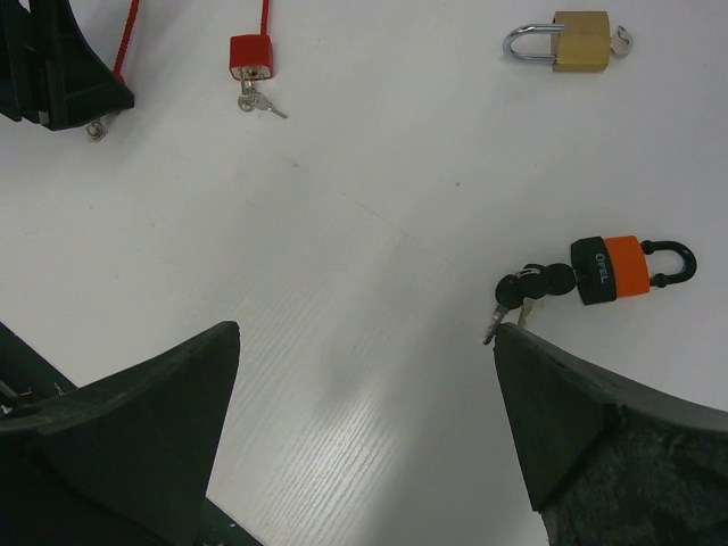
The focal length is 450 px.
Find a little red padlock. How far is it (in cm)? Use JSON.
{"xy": [610, 266], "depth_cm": 29.8}
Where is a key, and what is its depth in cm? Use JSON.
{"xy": [509, 298], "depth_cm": 31.7}
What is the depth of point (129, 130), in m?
0.376
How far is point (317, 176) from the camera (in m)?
0.353
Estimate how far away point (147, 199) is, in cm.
36.2
